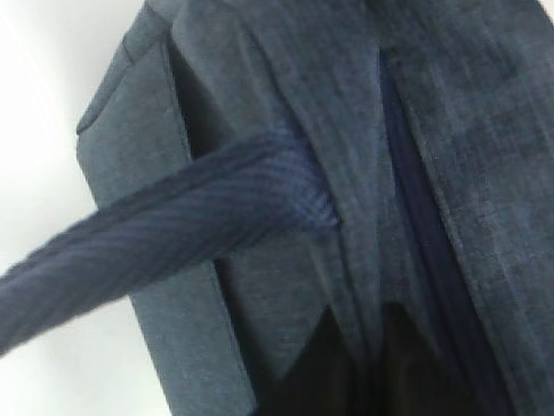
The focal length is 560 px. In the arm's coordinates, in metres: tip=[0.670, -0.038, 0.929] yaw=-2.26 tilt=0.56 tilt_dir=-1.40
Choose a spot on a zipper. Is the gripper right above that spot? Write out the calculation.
Zipper: pixel (418, 226)
Going straight down, the gripper lands at: (237, 276)
Error right in the picture ≈ 0.004 m
Error up in the picture ≈ 0.024 m
Picture right, in the arm's axes = (cos(yaw), sin(yaw)) = (cos(-2.26), sin(-2.26)) = (-0.636, -0.772)
Picture up, in the arm's axes = (-sin(yaw), cos(yaw)) = (0.772, -0.636)
Move = error right × picture right + error up × picture up = 0.004 × (-0.636, -0.772) + 0.024 × (0.772, -0.636) = (0.016, -0.018) m
Target = tip + move = (0.670, -0.038) + (0.016, -0.018) = (0.686, -0.056) m
Distance to move = √(0.016² + (-0.018)²) = 0.024 m
Lined up (within 0.02 m)? 0.024 ≥ 0.02, so no
